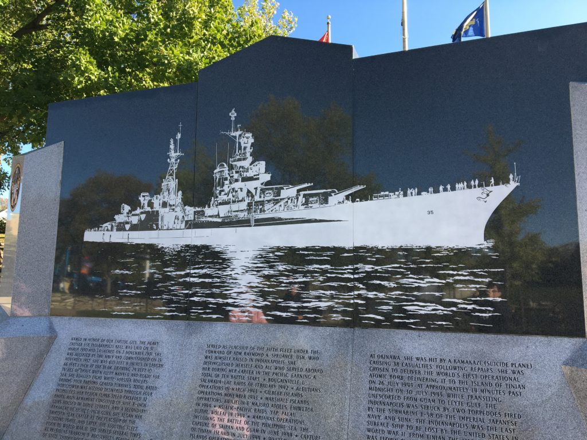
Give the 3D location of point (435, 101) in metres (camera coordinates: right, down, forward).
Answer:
(1.74, -1.46, 6.27)

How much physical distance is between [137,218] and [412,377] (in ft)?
15.6

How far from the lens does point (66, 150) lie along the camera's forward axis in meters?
8.80

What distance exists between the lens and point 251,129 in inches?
289

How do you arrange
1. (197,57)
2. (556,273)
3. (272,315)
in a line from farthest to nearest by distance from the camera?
1. (197,57)
2. (272,315)
3. (556,273)

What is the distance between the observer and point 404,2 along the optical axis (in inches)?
733

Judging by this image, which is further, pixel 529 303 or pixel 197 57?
pixel 197 57

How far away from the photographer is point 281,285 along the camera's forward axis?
6680 millimetres

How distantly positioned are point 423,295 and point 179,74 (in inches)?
497

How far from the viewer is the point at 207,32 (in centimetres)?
1698

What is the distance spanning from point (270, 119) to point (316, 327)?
2.97 meters

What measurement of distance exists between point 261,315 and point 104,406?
2.38 metres

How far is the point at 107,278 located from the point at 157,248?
0.99m

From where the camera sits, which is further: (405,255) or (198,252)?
(198,252)

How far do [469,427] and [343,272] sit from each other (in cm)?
222

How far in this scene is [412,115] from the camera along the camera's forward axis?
6.37 meters

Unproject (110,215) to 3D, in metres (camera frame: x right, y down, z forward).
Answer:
(-2.94, -0.08, 8.21)

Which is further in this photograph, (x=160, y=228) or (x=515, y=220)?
(x=160, y=228)

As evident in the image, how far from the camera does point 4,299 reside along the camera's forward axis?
29.3 feet

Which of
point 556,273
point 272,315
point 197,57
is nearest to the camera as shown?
point 556,273

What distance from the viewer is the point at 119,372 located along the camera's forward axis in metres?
6.93

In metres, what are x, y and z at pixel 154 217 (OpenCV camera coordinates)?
(-2.13, -0.04, 7.82)

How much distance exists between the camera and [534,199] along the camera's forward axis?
18.5ft
